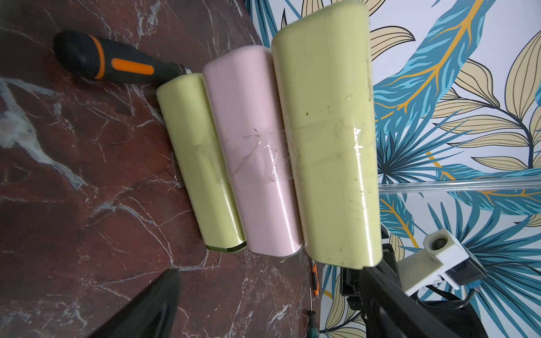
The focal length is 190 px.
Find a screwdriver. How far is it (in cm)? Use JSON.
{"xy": [117, 62], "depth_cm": 17.0}
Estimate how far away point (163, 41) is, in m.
0.249
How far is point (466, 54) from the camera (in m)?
0.444
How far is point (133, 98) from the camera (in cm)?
21.0
